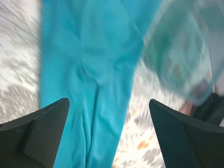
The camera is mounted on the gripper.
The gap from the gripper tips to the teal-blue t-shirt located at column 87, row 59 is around 14 cm.
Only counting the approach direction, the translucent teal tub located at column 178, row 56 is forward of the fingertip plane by 29 cm.
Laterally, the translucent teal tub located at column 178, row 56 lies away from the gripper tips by 24 cm right.
